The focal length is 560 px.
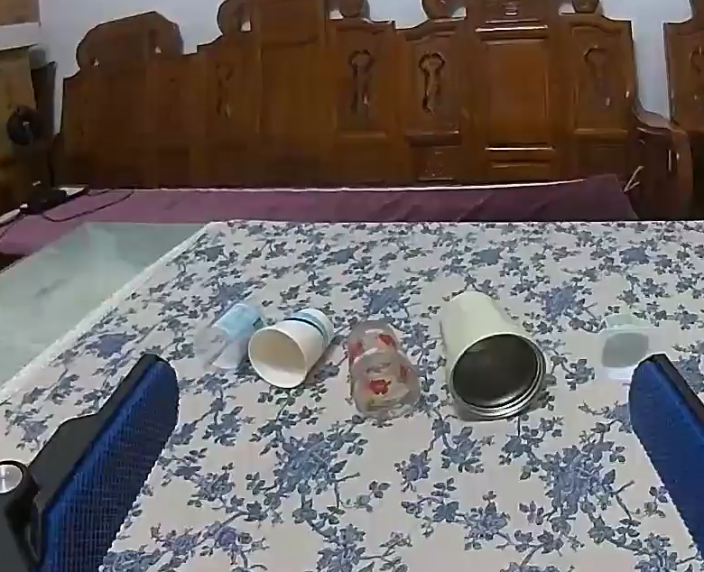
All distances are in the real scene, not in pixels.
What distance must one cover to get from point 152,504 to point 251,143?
59.03 inches

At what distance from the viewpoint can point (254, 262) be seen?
2.969 ft

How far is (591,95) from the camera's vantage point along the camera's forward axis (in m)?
1.398

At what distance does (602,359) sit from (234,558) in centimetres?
38.5

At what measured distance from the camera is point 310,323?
1.995ft

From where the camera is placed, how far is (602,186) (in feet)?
4.495

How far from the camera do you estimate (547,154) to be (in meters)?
1.476

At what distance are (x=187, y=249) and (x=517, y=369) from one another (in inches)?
26.88

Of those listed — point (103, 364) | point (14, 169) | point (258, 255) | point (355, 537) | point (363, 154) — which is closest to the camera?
point (355, 537)

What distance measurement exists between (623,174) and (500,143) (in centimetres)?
37.0

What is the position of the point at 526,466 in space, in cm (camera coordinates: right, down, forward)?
(14.4, 15.8, 44.1)

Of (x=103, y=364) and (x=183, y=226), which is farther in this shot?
(x=183, y=226)

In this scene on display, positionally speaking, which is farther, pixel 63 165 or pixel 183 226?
pixel 63 165

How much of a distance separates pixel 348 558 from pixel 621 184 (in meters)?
1.361

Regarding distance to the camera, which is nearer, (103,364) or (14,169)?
(103,364)

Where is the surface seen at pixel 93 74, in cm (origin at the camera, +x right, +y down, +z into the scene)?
(-105.5, -80.2, 193.5)

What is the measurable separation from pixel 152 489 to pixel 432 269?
0.510 metres

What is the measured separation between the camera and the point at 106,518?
0.284 feet

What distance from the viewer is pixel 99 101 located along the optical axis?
1.953 metres

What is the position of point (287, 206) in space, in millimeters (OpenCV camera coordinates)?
(-182, -221, 1540)

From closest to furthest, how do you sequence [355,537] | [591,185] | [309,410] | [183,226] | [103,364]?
1. [355,537]
2. [309,410]
3. [103,364]
4. [183,226]
5. [591,185]

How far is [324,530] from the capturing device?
41.0 centimetres

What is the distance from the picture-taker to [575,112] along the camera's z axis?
142.5cm
